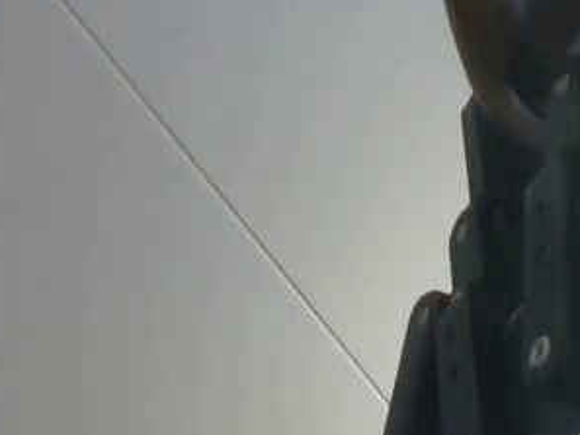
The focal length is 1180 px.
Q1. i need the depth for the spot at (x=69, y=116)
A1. 120 centimetres.

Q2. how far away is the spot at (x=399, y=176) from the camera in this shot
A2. 134 centimetres.

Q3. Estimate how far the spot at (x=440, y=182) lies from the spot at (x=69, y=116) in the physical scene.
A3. 42 centimetres.

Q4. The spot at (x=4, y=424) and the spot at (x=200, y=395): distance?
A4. 21 centimetres.

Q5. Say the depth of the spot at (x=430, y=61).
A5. 131 centimetres.

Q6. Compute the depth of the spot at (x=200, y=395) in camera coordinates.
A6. 136 centimetres.

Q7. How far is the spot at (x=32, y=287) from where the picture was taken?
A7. 125 centimetres.

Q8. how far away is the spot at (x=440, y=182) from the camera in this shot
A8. 136 centimetres.

